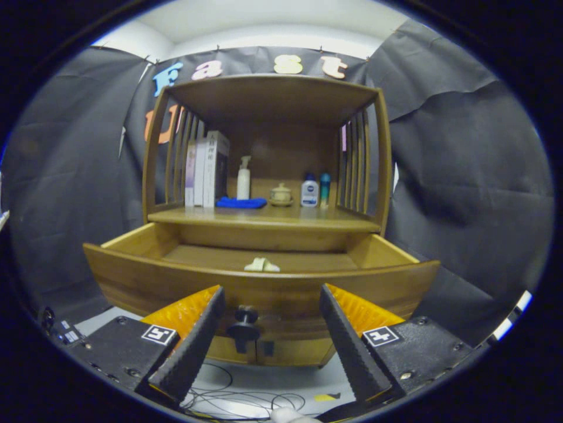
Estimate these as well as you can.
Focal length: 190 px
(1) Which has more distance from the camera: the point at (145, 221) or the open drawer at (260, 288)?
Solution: point at (145, 221)
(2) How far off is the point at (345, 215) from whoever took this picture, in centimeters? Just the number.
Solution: 50.0
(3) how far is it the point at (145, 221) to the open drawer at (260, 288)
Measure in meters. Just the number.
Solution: 0.361
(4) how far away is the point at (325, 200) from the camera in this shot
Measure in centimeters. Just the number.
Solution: 68.6
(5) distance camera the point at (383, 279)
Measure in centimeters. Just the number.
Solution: 16.3
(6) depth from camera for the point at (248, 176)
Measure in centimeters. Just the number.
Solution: 65.7
